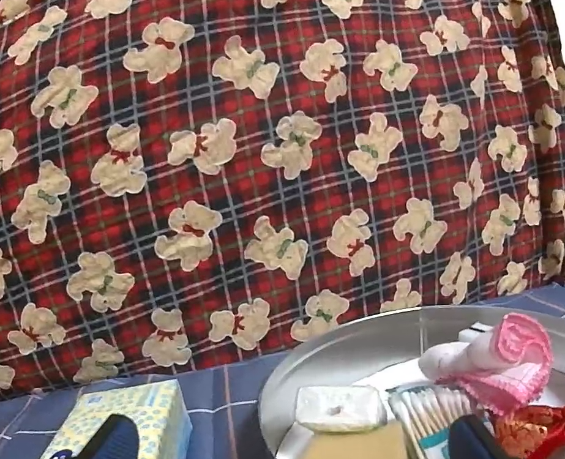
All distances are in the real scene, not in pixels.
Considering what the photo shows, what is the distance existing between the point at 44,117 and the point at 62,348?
0.860 feet

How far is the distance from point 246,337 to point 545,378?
13.08 inches

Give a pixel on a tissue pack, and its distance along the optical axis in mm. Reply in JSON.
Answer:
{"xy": [158, 437], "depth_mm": 201}

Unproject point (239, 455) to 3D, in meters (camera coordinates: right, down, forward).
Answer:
(-0.034, 0.167, 0.243)

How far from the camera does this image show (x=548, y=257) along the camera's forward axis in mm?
511

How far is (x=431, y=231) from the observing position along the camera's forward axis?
1.522 feet

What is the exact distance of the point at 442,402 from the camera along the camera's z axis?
0.635 feet

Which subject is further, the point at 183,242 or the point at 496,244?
the point at 496,244

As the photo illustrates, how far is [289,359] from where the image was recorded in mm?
262

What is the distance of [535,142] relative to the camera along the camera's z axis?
1.633 ft

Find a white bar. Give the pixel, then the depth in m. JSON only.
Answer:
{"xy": [340, 409], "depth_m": 0.195}

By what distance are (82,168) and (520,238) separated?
23.59 inches

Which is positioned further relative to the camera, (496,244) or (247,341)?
(496,244)

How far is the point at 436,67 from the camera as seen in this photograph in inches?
17.61

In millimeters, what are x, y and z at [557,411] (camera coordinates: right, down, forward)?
(169, 100, 162)

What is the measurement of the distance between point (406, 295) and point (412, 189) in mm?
139

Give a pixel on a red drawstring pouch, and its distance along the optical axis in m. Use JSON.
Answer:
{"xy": [554, 426], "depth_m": 0.153}

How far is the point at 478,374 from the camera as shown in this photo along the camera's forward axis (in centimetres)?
19.7

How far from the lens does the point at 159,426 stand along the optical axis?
0.212m

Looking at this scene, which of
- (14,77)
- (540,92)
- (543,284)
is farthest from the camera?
(543,284)
